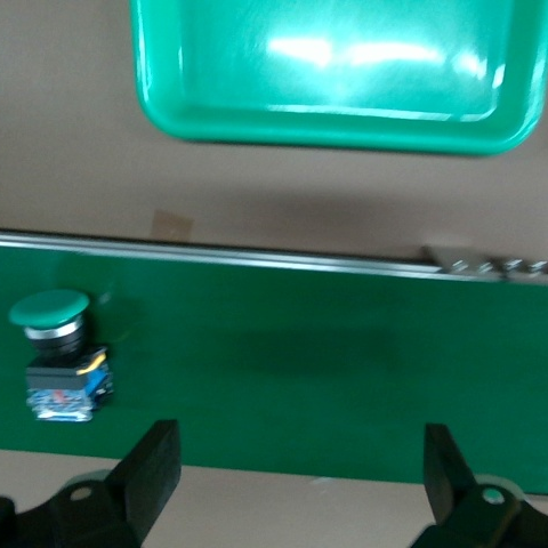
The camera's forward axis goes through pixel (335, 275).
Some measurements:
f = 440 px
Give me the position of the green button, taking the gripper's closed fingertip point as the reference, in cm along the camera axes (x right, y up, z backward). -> (-15.4, 4.1, -8.9)
